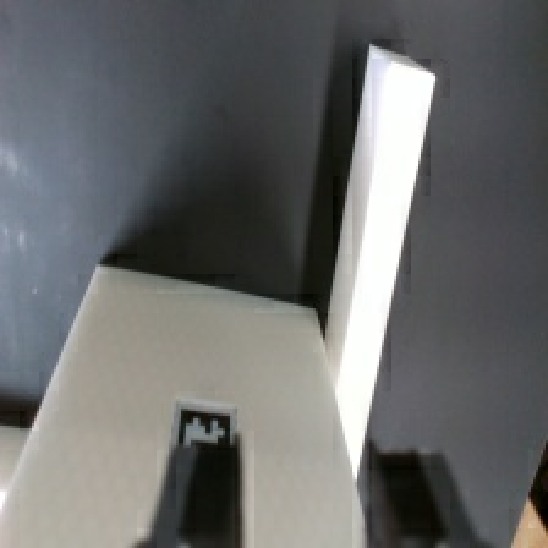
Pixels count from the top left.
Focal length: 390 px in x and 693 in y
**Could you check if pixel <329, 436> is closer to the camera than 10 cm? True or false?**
false

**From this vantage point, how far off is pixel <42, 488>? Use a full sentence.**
Relative to the camera, pixel <42, 488> sits at a depth of 12.4 cm.

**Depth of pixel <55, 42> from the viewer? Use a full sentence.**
The camera sees pixel <55, 42> at a depth of 17.7 cm.

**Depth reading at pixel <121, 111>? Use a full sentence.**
Pixel <121, 111> sits 18.6 cm from the camera.

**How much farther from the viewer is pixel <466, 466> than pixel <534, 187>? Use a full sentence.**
Taking pixel <534, 187> as the reference, pixel <466, 466> is farther away by 4.2 cm.

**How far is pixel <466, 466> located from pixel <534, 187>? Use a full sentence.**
The 3D distance between pixel <466, 466> and pixel <534, 187> comes to 11.1 cm.

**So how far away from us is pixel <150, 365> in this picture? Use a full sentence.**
Along the camera's viewing axis, pixel <150, 365> is 16.7 cm out.

